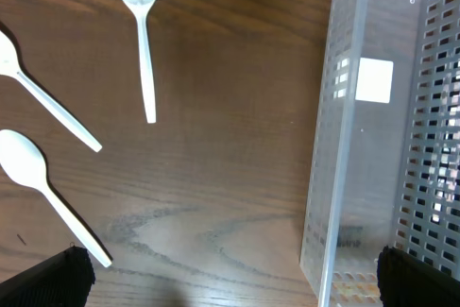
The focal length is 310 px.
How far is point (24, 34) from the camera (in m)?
0.29
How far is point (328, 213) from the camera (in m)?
0.27
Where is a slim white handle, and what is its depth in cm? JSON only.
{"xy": [53, 107], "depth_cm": 29.7}
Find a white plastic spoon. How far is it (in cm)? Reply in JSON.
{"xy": [137, 3], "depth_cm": 29.6}
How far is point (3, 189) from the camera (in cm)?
29.8
